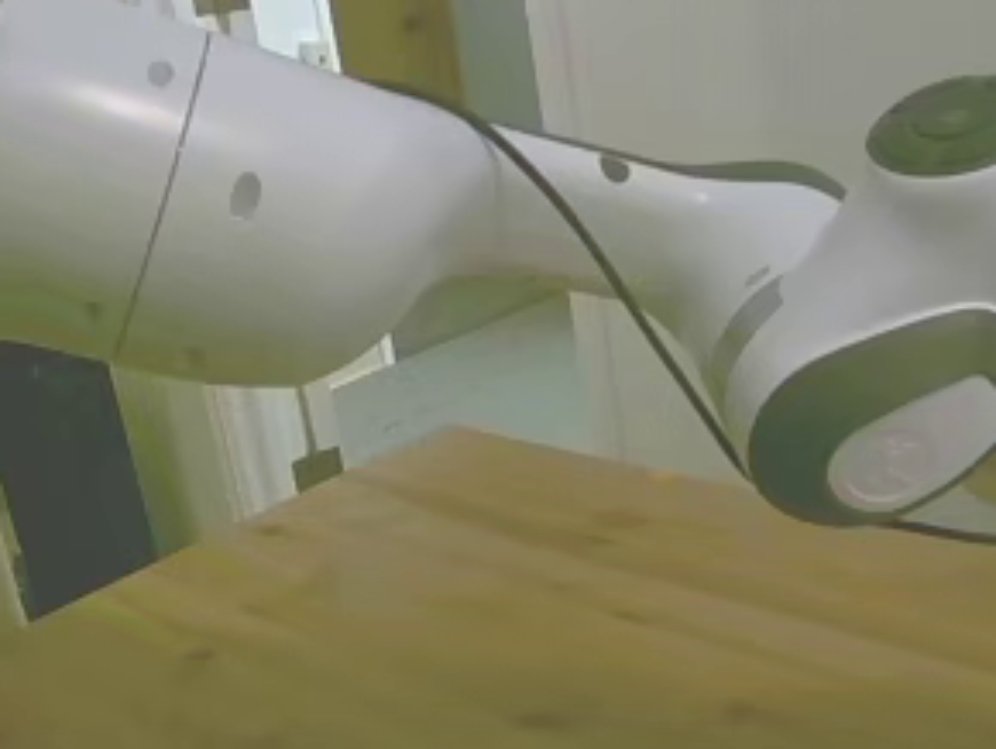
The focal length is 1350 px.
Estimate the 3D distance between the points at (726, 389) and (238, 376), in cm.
18.2
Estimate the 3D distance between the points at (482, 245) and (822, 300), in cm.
13.6
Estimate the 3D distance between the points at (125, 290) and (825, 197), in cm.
30.3
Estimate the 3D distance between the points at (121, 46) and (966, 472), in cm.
31.8
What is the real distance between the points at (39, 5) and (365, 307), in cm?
12.6
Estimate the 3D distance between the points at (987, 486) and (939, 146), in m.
0.249
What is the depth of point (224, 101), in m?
0.387
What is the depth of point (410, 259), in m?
0.427
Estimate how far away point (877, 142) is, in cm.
48.6
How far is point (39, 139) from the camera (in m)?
0.366
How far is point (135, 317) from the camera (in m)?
0.392
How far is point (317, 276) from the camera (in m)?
0.396
